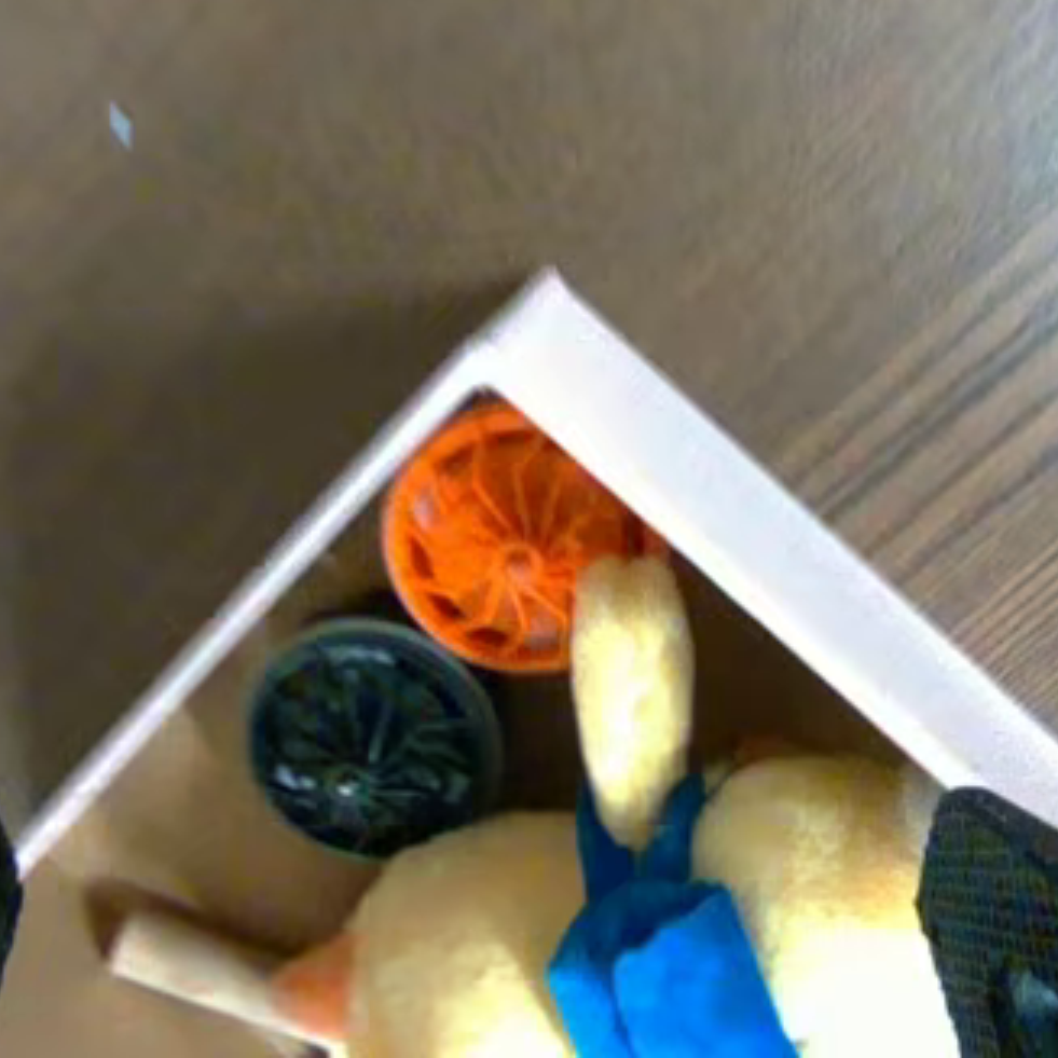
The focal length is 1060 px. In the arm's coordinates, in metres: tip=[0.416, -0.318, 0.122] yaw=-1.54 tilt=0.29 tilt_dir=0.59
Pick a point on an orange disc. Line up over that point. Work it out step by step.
Orange disc: at (506, 519)
Spot straight below the gripper: (557, 554)
Gap right in the image ≈ -0.010 m
Gap up in the image ≈ 0.005 m
Image right, in the arm's axes = (cos(yaw), sin(yaw)) = (cos(-1.54), sin(-1.54)) = (0.031, -1.000)
Image up, in the arm's axes = (-sin(yaw), cos(yaw)) = (1.000, 0.031)
Move = gap right × image right + gap up × image up = -0.010 × (0.031, -1.000) + 0.005 × (1.000, 0.031) = (0.005, 0.010) m
Target = tip + move = (0.416, -0.318) + (0.005, 0.010) = (0.421, -0.308) m
Distance to move = √(0.005² + 0.010²) = 0.011 m
Lined up to begin with (within 0.02 m)? 0.011 < 0.02, so yes
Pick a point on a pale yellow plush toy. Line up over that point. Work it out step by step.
Pale yellow plush toy: at (418, 988)
Spot straight below the gripper: (557, 554)
Gap right in the image ≈ -0.019 m
Gap up in the image ≈ -0.067 m
Image right, in the arm's axes = (cos(yaw), sin(yaw)) = (cos(-1.54), sin(-1.54)) = (0.031, -1.000)
Image up, in the arm's axes = (-sin(yaw), cos(yaw)) = (1.000, 0.031)
Move = gap right × image right + gap up × image up = -0.019 × (0.031, -1.000) + (-0.067) × (1.000, 0.031) = (-0.068, 0.017) m
Target = tip + move = (0.416, -0.318) + (-0.068, 0.017) = (0.348, -0.301) m
Distance to move = √((-0.068)² + 0.017²) = 0.070 m
Lined up to begin with (within 0.02 m)? 0.070 ≥ 0.02, so no
